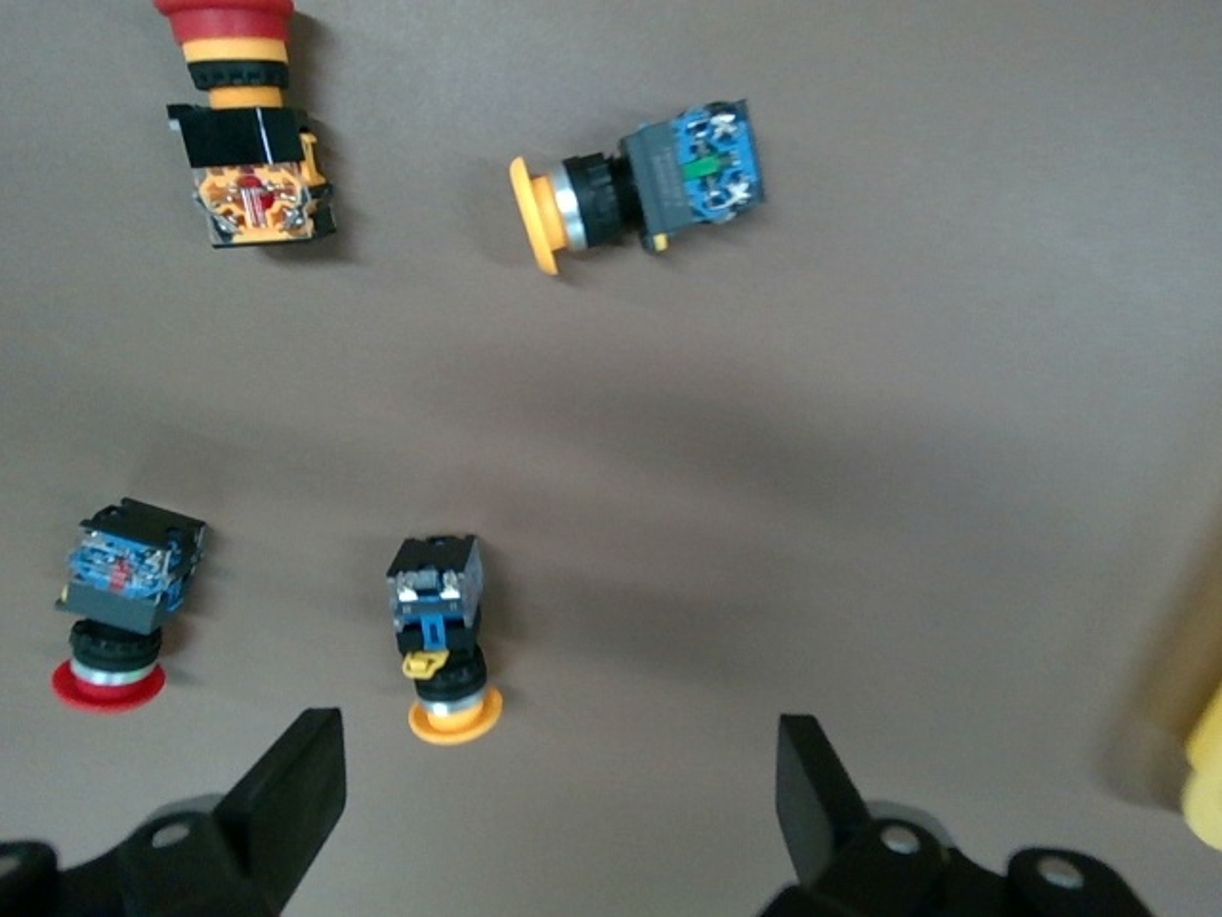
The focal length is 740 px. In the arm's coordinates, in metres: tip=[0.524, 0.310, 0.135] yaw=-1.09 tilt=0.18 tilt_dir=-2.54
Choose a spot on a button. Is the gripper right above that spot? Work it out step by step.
Button: at (442, 646)
Where the gripper would land: (576, 503)
Error right in the picture ≈ -0.053 m
Error up in the picture ≈ -0.045 m
Picture right, in the arm's axes = (cos(yaw), sin(yaw)) = (cos(-1.09), sin(-1.09)) = (0.462, -0.887)
Picture up, in the arm's axes = (-sin(yaw), cos(yaw)) = (0.887, 0.462)
Move = error right × picture right + error up × picture up = -0.053 × (0.462, -0.887) + (-0.045) × (0.887, 0.462) = (-0.064, 0.026) m
Goal = tip + move = (0.524, 0.310) + (-0.064, 0.026) = (0.460, 0.336) m
Length of the move = √((-0.064)² + 0.026²) = 0.069 m
Lined up (within 0.02 m)? 0.069 ≥ 0.02, so no
